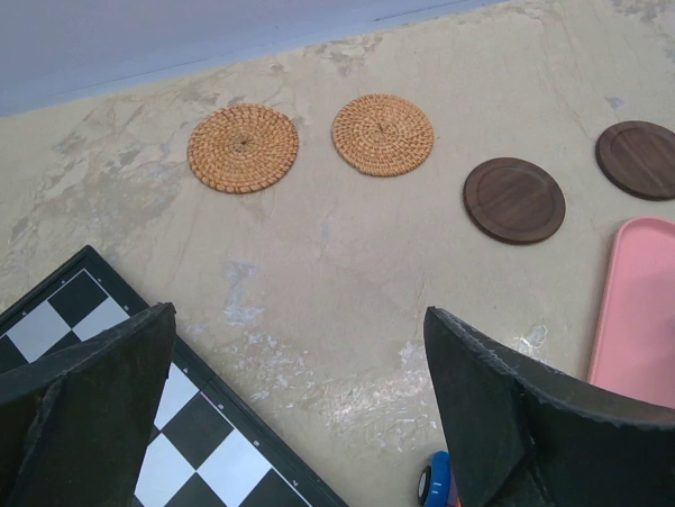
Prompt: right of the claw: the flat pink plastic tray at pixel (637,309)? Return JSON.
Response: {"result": true}

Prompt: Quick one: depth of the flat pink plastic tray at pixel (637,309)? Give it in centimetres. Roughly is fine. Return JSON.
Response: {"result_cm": 35}

